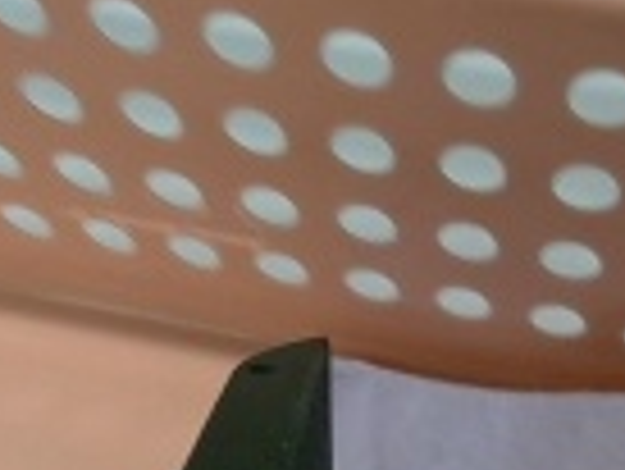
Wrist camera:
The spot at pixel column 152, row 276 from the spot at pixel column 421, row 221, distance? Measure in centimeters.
5.4 cm
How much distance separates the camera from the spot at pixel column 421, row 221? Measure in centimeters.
14.1 cm
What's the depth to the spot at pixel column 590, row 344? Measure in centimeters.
15.1 cm
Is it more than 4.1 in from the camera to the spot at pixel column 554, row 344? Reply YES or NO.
YES
